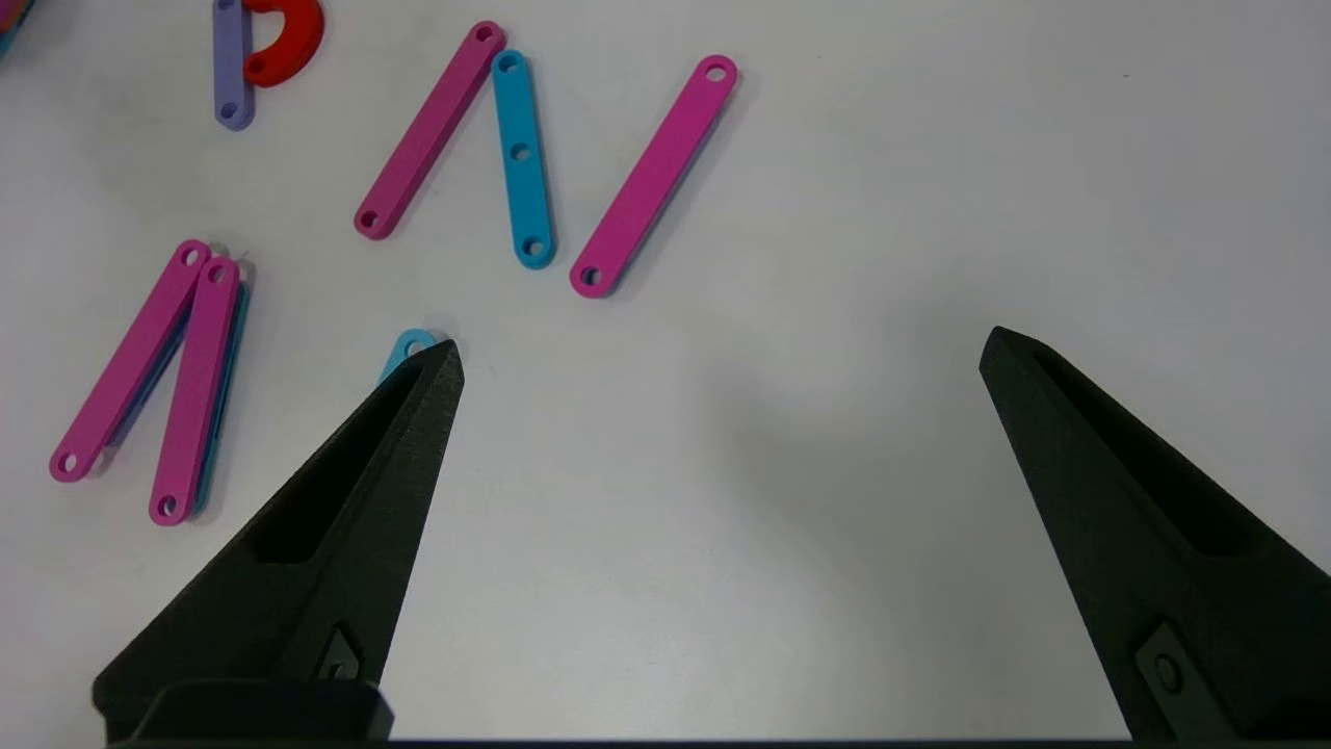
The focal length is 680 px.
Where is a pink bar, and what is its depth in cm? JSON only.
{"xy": [163, 308], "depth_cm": 32.8}
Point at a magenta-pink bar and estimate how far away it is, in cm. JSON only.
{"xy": [182, 459], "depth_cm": 30.9}
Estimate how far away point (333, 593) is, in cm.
7.7
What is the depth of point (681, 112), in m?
0.309
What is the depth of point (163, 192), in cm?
36.0
